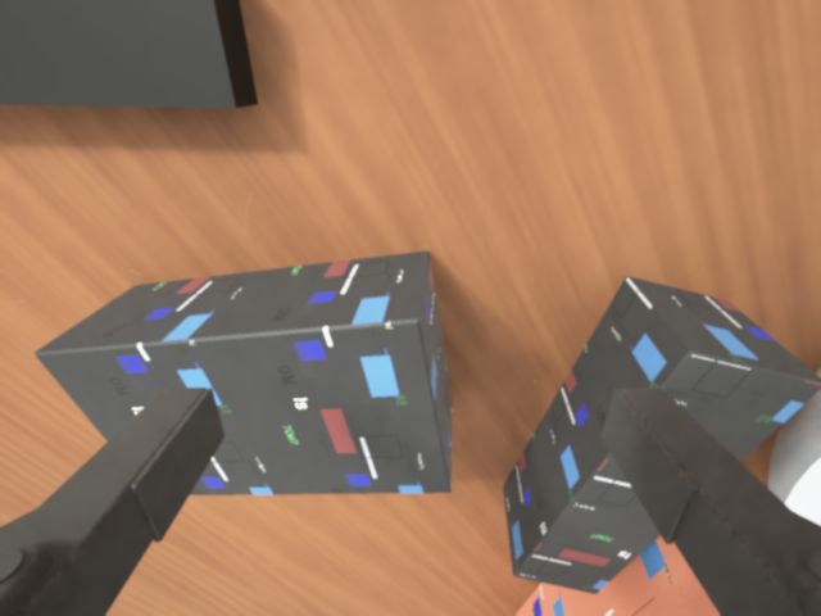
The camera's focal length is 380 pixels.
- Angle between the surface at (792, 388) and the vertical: 90°
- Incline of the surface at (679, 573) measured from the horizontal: 90°
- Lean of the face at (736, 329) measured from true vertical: 0°
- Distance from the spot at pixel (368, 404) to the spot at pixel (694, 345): 0.095 m
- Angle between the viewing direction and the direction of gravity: 32°
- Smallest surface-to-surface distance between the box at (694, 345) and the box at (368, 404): 0.043 m
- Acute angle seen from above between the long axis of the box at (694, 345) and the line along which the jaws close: 78°
